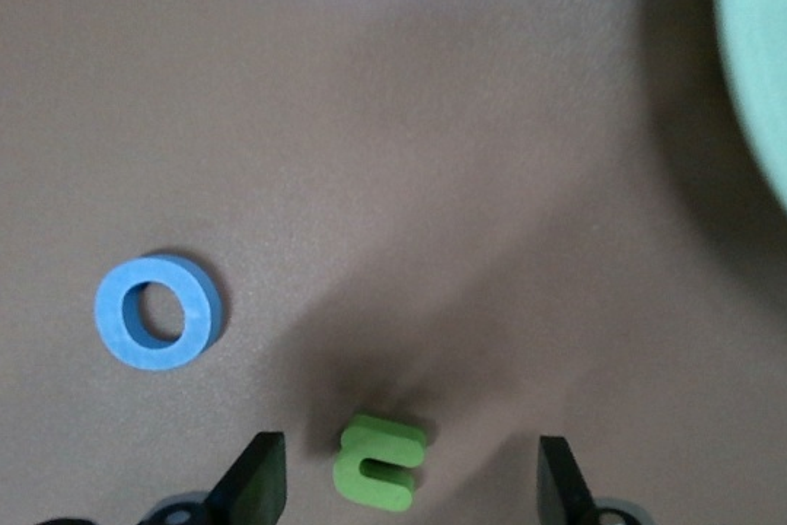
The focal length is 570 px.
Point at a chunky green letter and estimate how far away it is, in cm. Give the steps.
Position in the image: (379, 458)
Edges: (366, 504), (390, 420)
Size in the image = sqrt((390 - 366)^2 + (504 - 420)^2) = 87 px
Real size ≈ 2.5 cm
Depth = focal length * real size / size in the image = 570 * 2.5 / 87 = 16.4 cm
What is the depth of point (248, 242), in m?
0.16
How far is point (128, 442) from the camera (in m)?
0.17
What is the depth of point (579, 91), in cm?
15.2
